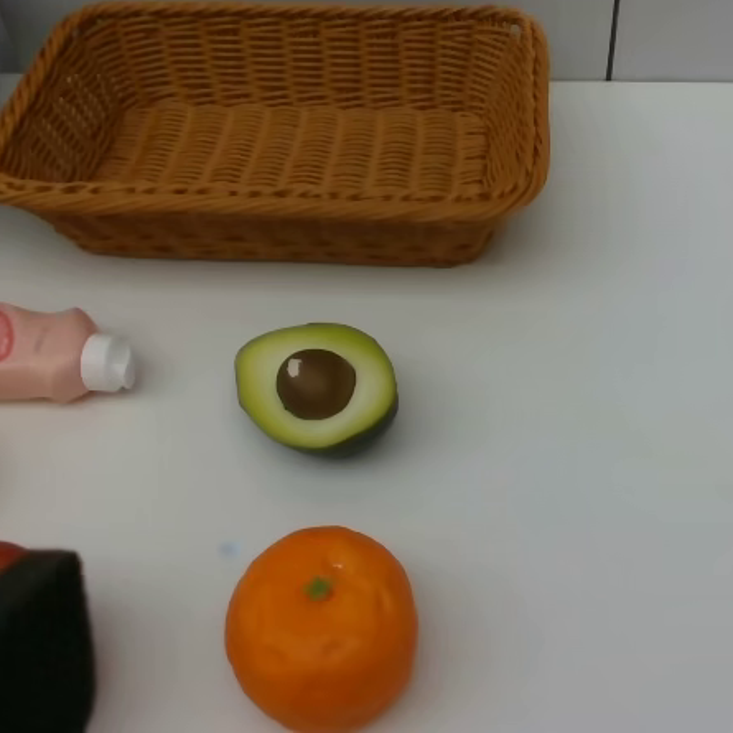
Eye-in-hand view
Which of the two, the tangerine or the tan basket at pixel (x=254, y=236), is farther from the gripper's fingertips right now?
The tan basket.
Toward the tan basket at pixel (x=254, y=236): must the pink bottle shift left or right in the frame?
Right.
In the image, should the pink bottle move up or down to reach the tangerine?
Down.
